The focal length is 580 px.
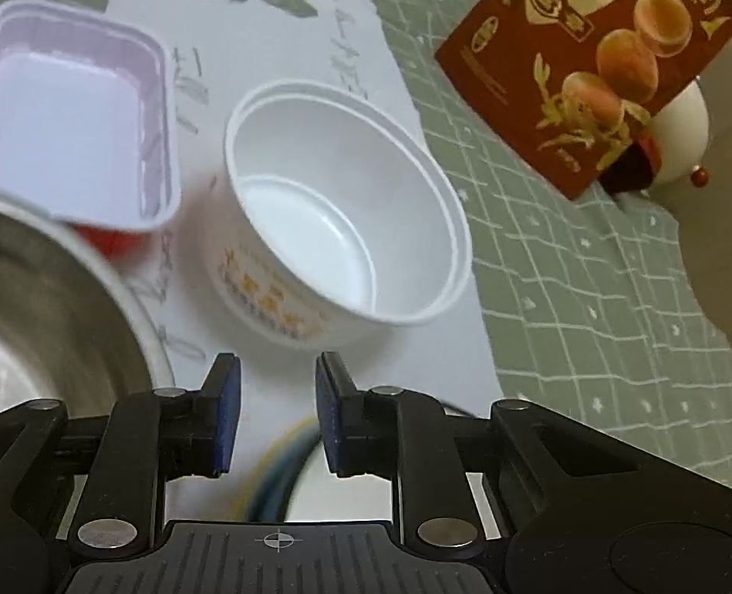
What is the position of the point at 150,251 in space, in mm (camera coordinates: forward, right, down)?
(285, -112, -23)

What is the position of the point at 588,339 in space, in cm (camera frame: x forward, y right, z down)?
(50.1, 20.3, 4.2)

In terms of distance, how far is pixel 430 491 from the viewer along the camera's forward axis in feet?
0.246

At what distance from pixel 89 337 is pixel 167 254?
0.314 ft

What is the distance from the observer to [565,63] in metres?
0.591

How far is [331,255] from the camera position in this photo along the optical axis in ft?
1.191

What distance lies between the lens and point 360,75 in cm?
52.0

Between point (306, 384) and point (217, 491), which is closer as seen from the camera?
point (217, 491)

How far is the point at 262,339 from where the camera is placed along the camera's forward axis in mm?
300

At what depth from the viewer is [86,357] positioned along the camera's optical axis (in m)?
0.206

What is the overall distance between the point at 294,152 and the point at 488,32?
1.344 feet

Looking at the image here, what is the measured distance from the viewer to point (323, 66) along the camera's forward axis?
0.493 metres

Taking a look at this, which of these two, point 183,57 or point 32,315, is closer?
point 32,315

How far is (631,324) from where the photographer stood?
570 mm

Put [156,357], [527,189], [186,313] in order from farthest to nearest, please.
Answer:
[527,189]
[186,313]
[156,357]

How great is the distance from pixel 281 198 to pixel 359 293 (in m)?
0.076

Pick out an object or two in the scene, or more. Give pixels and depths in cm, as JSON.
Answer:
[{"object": "white bowl", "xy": [349, 210], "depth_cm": 37.1}, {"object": "rectangular tray", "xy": [66, 111], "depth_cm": 29.6}]

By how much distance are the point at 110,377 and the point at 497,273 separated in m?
0.339
